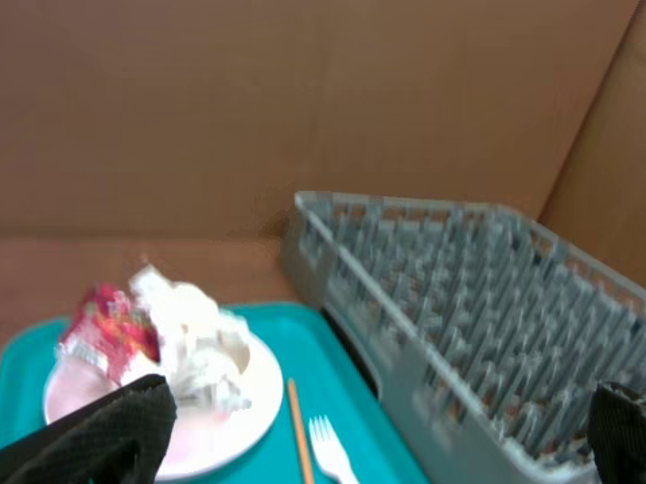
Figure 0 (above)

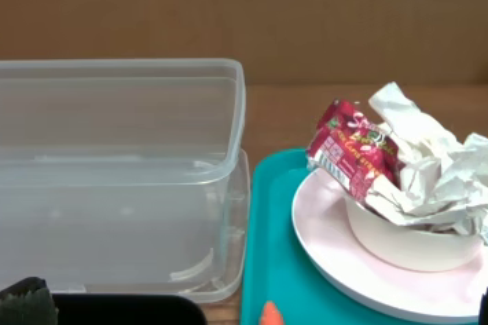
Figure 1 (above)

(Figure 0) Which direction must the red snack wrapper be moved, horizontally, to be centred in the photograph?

Right.

